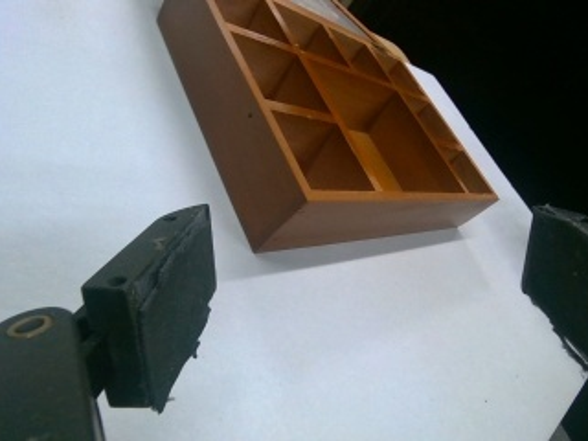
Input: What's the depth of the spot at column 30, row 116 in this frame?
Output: 19.5 centimeters.
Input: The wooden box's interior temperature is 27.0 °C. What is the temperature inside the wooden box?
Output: 27.0 °C
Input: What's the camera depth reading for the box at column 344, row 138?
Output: 24.9 centimeters.
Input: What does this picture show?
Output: It shows a compartmented wooden box on a white surface, seen between the two dark fingers of a gripper.
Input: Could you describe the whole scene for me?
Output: A brown wooden box divided into compartments sits on a white surface, and its compartments look empty. Two dark gripper fingers reach in from the left and right sides of the picture. The upper right corner of the background is very dark.
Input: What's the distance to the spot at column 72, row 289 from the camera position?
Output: 16.0 centimeters.
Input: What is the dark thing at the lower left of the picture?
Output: A gripper finger
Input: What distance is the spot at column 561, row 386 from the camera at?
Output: 33.0 centimeters.
